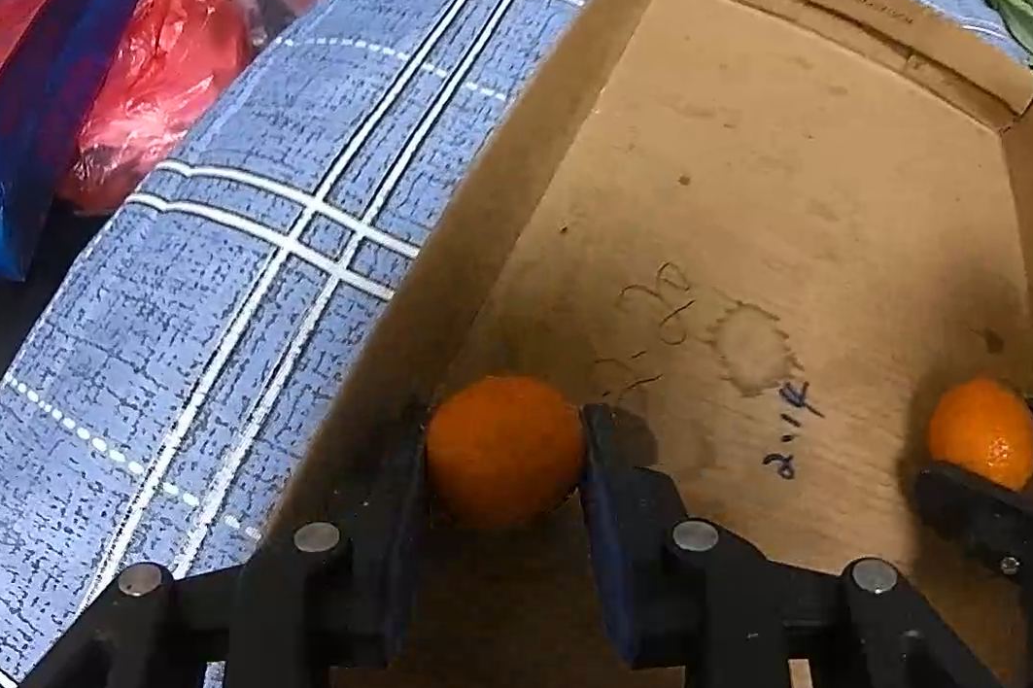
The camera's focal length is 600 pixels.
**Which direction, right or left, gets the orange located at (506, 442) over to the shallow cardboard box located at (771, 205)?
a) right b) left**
a) right

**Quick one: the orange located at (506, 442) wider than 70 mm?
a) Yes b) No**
b) No

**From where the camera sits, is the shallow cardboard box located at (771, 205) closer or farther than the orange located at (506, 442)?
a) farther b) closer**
a) farther

